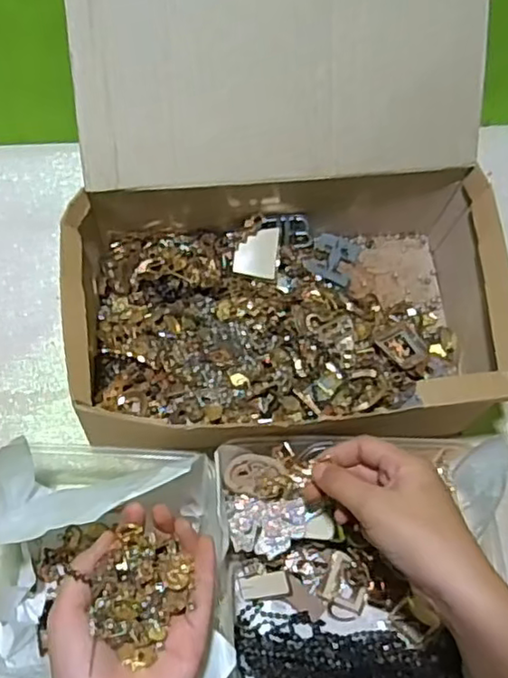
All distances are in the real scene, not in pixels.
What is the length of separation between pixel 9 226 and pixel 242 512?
14.30 inches

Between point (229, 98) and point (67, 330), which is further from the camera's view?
point (229, 98)

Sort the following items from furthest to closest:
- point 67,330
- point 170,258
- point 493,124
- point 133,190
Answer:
1. point 493,124
2. point 170,258
3. point 133,190
4. point 67,330

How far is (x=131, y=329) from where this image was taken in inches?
21.49

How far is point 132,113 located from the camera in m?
0.496

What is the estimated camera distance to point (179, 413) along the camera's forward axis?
0.507 meters

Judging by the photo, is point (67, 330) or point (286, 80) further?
point (286, 80)

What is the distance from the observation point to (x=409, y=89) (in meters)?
0.522

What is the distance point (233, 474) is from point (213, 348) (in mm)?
125

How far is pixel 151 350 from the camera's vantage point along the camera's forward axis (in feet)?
1.755

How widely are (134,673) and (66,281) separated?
0.900ft

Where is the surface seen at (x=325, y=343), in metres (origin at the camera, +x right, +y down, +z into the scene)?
(0.059, 0.005, 0.545)

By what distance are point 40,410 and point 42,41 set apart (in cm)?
31.7

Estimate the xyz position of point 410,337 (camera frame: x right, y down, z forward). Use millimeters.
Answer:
(134, 0, 569)

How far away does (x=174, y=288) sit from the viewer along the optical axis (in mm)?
553

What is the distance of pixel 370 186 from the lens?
56.0 centimetres

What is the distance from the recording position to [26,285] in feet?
1.919

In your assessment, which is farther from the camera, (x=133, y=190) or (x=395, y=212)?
(x=395, y=212)

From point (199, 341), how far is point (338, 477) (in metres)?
0.210

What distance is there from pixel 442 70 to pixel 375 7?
0.228 ft

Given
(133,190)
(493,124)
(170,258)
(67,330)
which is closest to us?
(67,330)

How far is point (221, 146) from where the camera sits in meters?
0.515

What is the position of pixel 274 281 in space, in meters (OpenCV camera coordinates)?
(0.017, -0.050, 0.574)
